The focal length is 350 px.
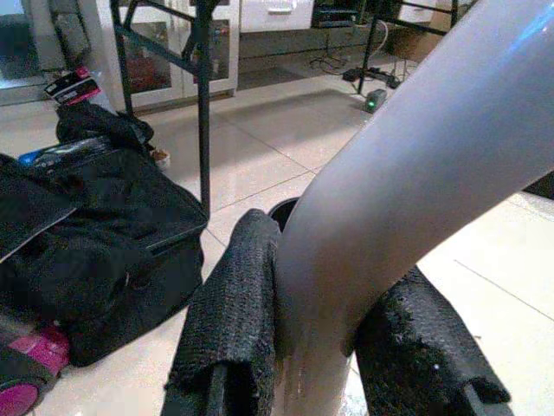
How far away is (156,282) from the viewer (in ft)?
2.395

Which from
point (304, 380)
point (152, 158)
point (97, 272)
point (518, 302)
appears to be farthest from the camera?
point (152, 158)

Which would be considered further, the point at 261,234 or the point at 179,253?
the point at 179,253

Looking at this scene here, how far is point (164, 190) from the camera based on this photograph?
865 mm

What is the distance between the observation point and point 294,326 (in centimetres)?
7.0

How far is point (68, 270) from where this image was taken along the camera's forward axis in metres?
0.575

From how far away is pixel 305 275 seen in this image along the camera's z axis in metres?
0.064

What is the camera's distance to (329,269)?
2.42 inches

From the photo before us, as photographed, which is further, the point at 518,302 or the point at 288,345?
the point at 518,302

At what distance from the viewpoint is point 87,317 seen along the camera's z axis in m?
0.600

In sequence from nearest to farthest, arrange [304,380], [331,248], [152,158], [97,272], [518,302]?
[331,248] → [304,380] → [97,272] → [518,302] → [152,158]

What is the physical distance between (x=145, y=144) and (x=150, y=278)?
60.8 centimetres

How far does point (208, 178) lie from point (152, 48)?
0.405 metres

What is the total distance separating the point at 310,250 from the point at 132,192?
32.68 inches

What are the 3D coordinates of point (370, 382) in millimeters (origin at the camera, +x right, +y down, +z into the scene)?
(18, 33, 67)

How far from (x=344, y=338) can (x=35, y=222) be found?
26.37 inches

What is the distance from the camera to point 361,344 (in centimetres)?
7.0

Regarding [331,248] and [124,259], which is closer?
[331,248]

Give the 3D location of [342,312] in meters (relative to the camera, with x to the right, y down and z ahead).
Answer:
(0.012, 0.020, 0.066)

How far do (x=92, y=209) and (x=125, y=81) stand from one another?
2.531 feet

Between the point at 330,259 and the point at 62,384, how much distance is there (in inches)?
32.95

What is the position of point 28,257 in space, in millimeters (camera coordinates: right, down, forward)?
(-401, 83, 569)

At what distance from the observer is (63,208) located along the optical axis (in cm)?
62.6
